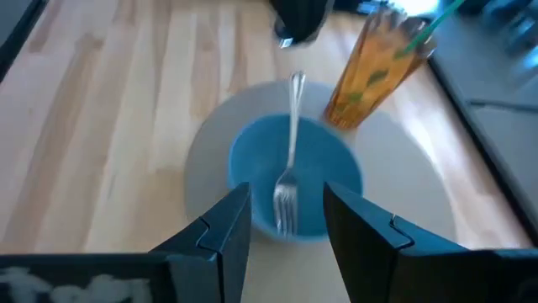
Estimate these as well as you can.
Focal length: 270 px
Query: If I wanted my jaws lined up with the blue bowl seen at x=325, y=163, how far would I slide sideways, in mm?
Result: 61 mm right
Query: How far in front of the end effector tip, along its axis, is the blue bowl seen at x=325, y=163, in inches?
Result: 8.5 in
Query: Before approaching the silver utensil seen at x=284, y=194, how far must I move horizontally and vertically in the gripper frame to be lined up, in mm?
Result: 9 mm right / 106 mm down
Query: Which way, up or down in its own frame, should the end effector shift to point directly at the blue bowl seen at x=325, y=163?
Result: down
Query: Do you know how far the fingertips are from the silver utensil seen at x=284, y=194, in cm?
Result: 21.7 cm
